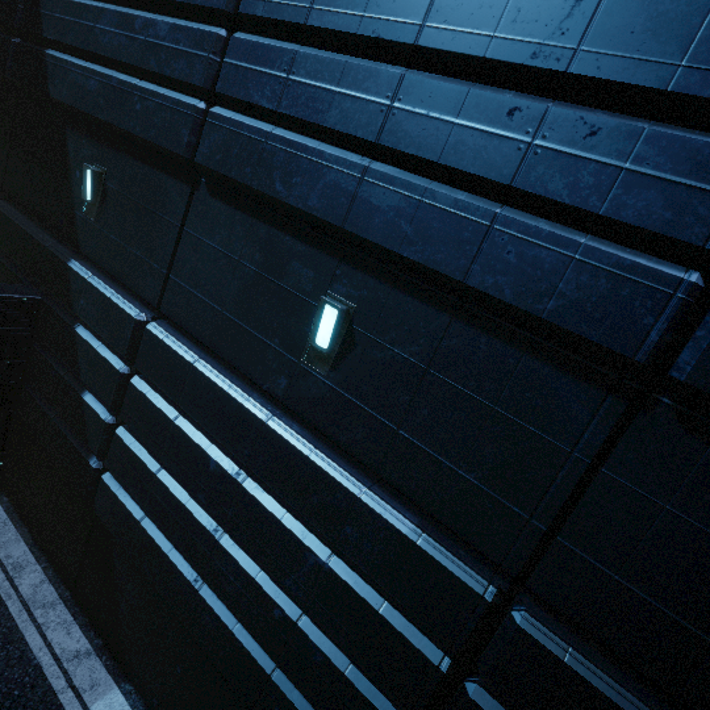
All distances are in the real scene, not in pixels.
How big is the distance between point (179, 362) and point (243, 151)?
2974mm

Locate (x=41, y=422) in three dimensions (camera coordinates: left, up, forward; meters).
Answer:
(6.01, -1.29, 8.13)

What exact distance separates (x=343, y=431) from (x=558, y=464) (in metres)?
2.25

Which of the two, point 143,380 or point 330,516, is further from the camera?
point 143,380

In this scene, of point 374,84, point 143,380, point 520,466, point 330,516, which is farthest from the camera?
point 143,380

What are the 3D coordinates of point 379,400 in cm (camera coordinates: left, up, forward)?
(-27, -50, 465)

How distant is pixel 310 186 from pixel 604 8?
2990 millimetres

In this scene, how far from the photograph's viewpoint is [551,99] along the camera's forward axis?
3.54m

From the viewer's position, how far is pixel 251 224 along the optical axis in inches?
216

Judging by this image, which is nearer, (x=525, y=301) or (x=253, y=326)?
(x=525, y=301)

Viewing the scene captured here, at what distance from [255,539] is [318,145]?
190 inches

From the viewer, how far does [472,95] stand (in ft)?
12.4

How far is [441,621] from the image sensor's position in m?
4.17

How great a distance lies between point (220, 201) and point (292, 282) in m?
1.73

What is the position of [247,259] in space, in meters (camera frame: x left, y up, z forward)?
(1.42, 1.27, 5.55)

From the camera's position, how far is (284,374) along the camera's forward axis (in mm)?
5313

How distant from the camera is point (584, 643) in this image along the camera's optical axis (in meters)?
3.79

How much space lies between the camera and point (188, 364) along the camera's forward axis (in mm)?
5909

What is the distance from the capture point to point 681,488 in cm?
332

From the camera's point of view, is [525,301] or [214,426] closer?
[525,301]

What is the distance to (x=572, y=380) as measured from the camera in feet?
12.1

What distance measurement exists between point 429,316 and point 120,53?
6495 millimetres

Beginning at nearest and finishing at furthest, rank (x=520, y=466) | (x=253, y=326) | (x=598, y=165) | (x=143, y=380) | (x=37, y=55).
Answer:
(x=598, y=165)
(x=520, y=466)
(x=253, y=326)
(x=143, y=380)
(x=37, y=55)
